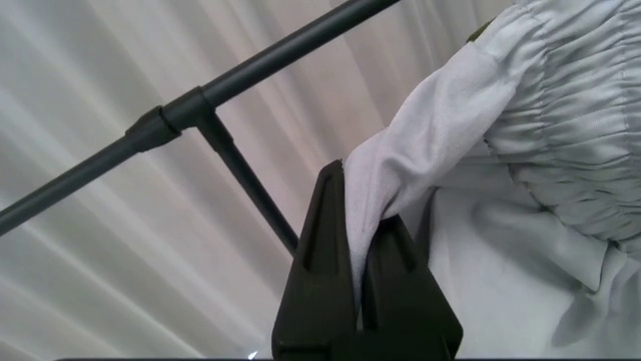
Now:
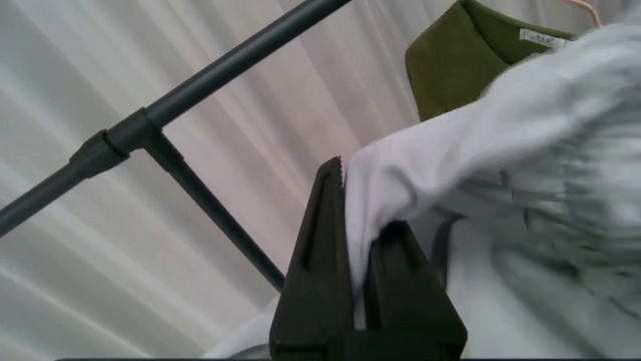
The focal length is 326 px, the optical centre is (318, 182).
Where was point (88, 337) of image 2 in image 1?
[113, 302]
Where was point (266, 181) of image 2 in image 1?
[293, 166]
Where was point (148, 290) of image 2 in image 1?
[171, 263]
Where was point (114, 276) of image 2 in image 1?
[140, 247]
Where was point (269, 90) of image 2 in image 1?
[304, 75]
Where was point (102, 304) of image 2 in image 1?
[128, 272]
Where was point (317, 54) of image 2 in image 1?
[356, 42]
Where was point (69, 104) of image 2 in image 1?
[110, 77]
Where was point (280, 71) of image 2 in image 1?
[317, 57]
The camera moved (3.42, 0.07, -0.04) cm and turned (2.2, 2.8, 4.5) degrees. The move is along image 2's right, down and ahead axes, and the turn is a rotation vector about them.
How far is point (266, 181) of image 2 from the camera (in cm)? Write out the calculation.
Match in image 1: (293, 166)
Lens distortion: small
Corrected for the turn = (293, 166) rotated by (-2.2, -2.8, -4.5) degrees = (276, 181)
Parallax in x = 276 − 266 = 10 px
Pixels from centre = 276 − 318 = -42 px
Depth = (focal length × move right − pixels from centre × move ahead) / parallax = (326 × 3.42 − (-42) × (-0.04)) / 10 = (1114.92 − 1.68) / 10 = 1113.24 / 10 = 111.3 cm
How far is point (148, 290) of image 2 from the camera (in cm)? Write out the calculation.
Match in image 1: (171, 263)
Lens distortion: small
Corrected for the turn = (171, 263) rotated by (-2.2, -2.8, -4.5) degrees = (157, 291)
Parallax in x = 157 − 148 = 9 px, too small to triangulate
Depth by eye ≈ 108.6 cm
